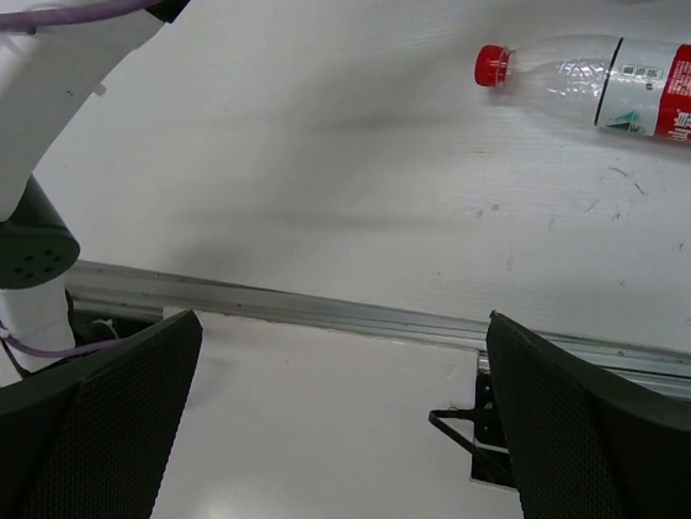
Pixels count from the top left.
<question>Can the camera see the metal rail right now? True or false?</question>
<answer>true</answer>
